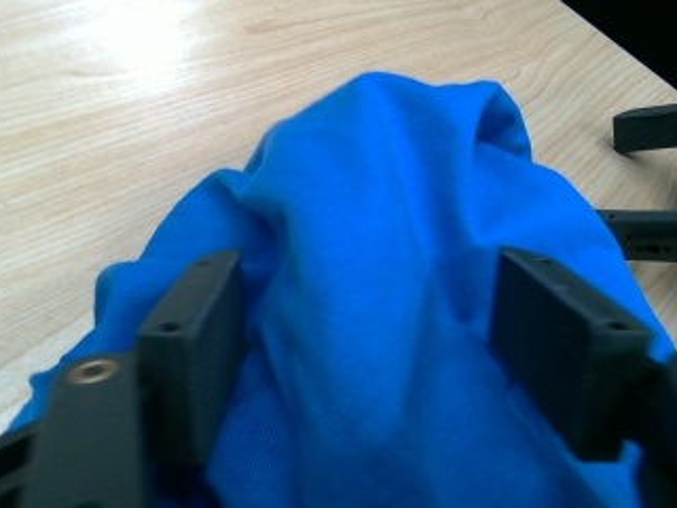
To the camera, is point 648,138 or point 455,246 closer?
point 455,246

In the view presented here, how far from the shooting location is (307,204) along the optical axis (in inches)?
3.45

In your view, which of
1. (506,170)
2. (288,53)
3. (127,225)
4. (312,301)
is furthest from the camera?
(288,53)

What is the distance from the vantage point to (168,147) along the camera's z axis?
0.182 m

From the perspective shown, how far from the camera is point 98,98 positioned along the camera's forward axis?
0.603ft

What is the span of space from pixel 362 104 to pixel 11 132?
0.143 metres

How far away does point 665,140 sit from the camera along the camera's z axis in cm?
26.7

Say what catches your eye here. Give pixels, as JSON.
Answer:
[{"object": "blue cloth", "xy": [400, 276]}]

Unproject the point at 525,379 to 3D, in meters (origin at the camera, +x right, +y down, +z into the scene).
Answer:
(0.033, 0.023, 0.083)

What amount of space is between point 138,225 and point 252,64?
0.108 m

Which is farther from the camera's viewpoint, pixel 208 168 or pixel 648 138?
pixel 648 138

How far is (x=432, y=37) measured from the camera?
11.38 inches

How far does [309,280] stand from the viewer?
8.9 cm

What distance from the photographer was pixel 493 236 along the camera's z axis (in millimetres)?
99

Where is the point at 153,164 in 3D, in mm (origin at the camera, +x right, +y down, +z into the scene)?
(-72, -35, 176)

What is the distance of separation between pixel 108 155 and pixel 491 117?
13.7 cm

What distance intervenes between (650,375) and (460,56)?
26.3cm

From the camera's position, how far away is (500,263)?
0.300ft
